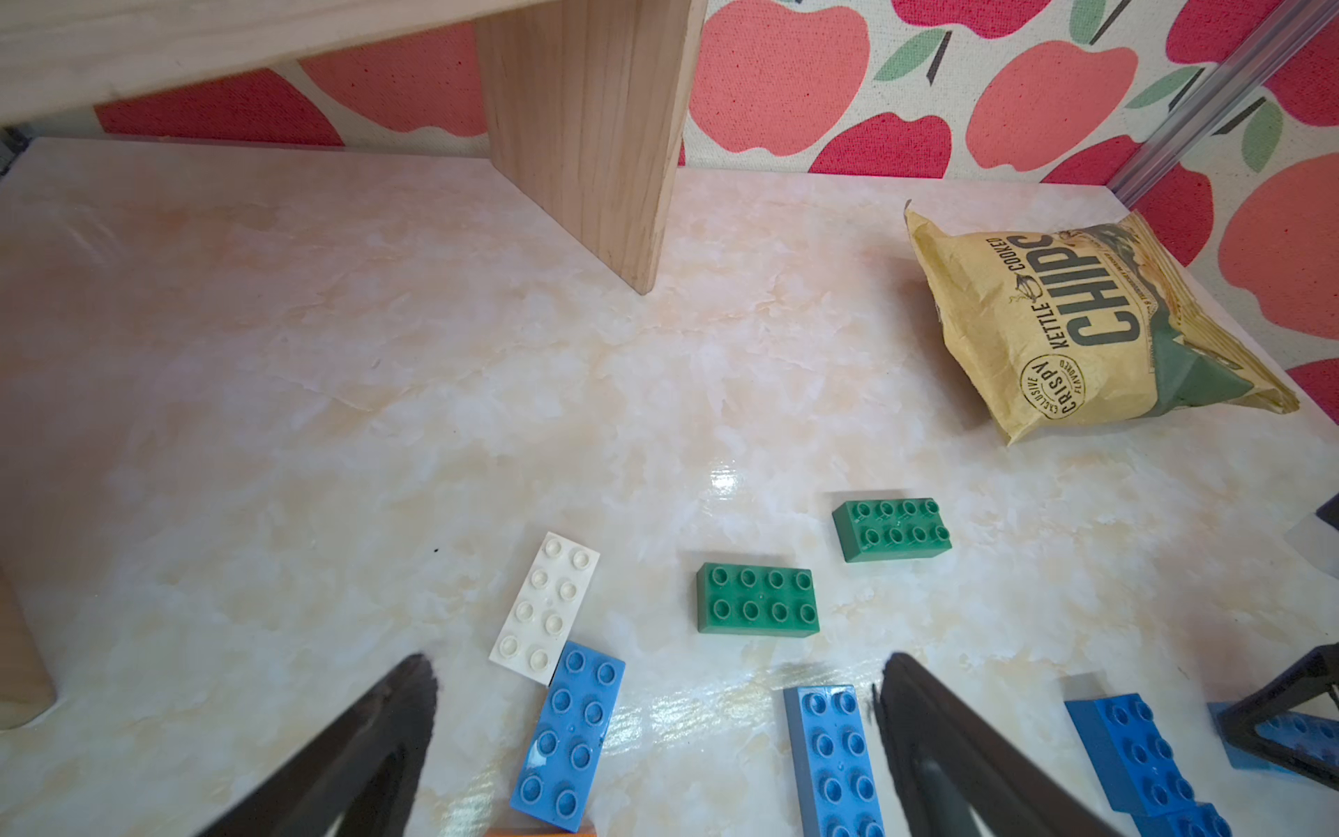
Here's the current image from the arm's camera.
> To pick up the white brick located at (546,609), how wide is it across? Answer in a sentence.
The width of the white brick located at (546,609) is 3.2 centimetres.
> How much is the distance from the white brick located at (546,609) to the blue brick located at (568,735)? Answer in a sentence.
Going straight from the white brick located at (546,609) to the blue brick located at (568,735) covers 5.3 centimetres.
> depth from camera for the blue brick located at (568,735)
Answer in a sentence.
The distance between the lens and the blue brick located at (568,735) is 21.2 centimetres.
